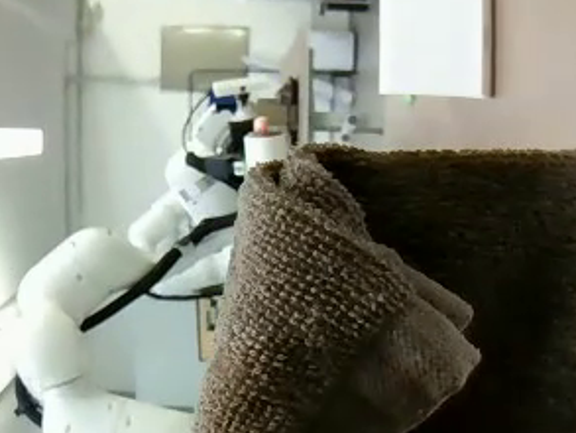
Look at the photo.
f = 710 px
How far into the scene is the surface at (x=162, y=99), counting from the camera?
Answer:
Roughly 5755 millimetres.
Distance between the surface at (x=345, y=221) and the surface at (x=162, y=225) please
Answer:
Roughly 1018 millimetres.
What's the z-distance of the surface at (x=547, y=211) from the camera?
Answer:
Roughly 126 millimetres.
Which of the surface at (x=4, y=48) or the surface at (x=162, y=225) is the shorter distance from the camera?
Answer:
The surface at (x=162, y=225).
Depth-wise, the surface at (x=345, y=221) or the surface at (x=451, y=30): which comes first?
Answer:
The surface at (x=345, y=221).
